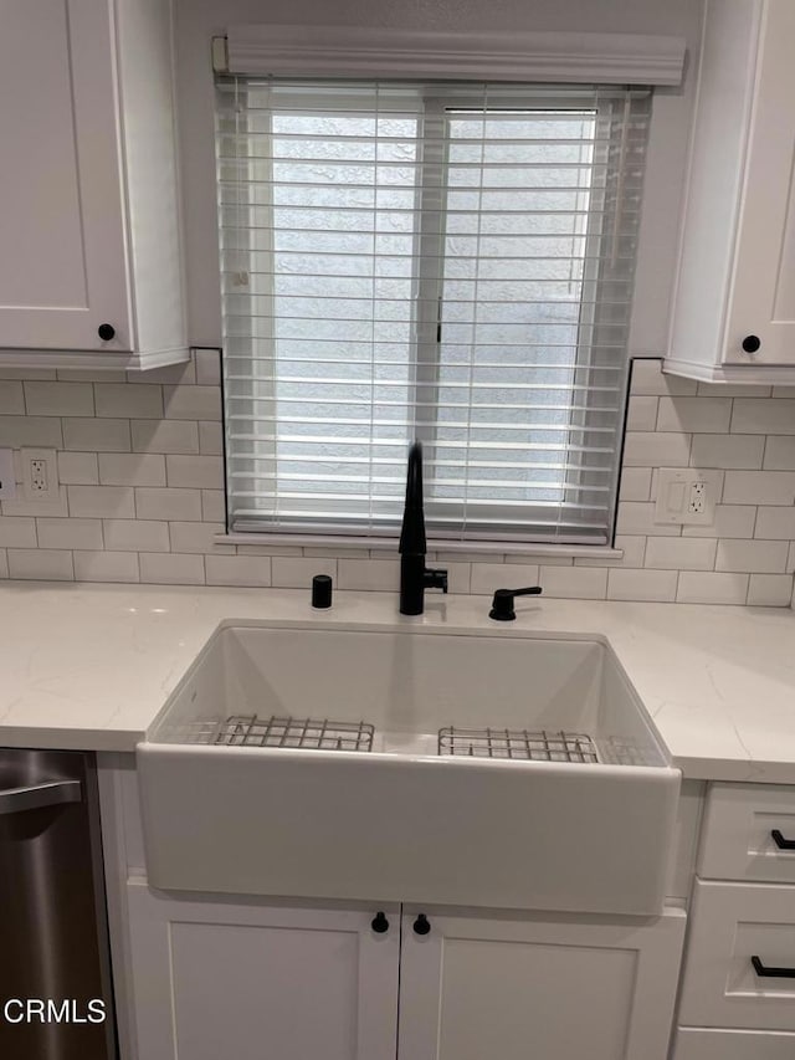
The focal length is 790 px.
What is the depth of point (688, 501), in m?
1.710
